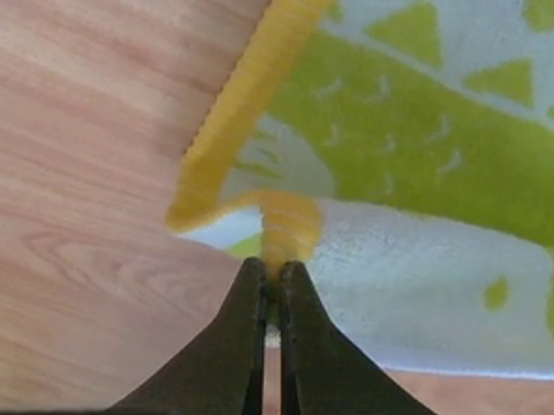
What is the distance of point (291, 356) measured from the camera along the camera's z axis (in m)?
0.095

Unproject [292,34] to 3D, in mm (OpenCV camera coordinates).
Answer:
(4, -47, 195)

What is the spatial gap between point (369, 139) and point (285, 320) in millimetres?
120

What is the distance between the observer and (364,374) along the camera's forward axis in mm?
89

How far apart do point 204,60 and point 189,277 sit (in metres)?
0.089

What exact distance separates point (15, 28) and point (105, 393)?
169mm

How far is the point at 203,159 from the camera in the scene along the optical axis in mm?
222

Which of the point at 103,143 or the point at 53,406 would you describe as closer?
the point at 103,143

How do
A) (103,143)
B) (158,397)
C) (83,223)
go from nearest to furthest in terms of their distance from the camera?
(158,397)
(103,143)
(83,223)

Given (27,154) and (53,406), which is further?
(53,406)

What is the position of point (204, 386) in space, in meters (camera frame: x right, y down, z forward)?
(-0.008, 0.020, 0.083)

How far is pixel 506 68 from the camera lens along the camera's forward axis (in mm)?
204

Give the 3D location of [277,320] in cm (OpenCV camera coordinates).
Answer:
(0.0, 1.8, 11.7)

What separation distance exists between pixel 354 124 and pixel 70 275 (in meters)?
0.115

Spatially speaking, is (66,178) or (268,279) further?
(66,178)

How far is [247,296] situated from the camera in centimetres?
11.9

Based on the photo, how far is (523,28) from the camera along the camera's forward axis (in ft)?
0.644

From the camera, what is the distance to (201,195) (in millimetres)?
231

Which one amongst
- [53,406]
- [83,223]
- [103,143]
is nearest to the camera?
[103,143]

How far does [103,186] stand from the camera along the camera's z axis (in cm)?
23.0

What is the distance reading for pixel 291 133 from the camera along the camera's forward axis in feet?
0.712

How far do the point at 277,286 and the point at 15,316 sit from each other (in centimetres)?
17.4

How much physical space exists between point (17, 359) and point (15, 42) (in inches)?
5.68
